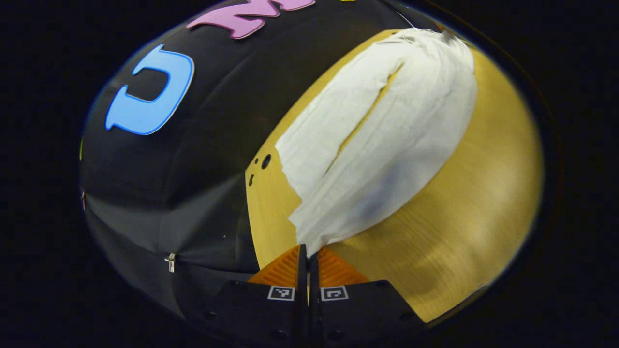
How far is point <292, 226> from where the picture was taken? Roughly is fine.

26 cm

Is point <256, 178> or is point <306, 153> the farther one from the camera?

Point <256, 178>

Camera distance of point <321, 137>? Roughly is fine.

30 cm

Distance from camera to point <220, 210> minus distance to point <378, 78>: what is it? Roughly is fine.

32 cm

